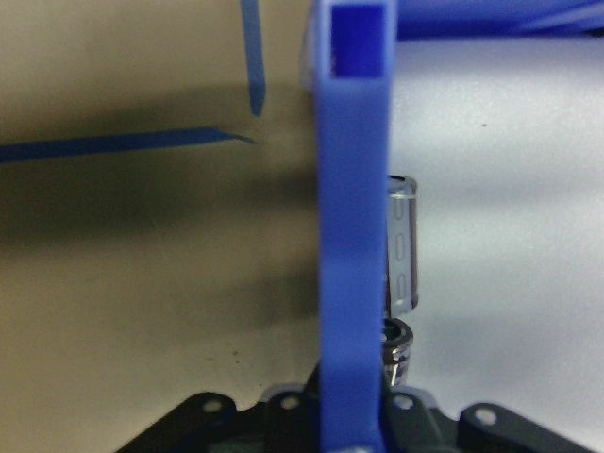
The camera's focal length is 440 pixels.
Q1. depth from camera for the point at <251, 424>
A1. Around 104 mm

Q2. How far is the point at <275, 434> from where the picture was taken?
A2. Around 100 mm

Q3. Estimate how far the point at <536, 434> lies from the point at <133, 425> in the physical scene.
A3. Around 223 mm

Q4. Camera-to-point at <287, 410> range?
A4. Around 109 mm

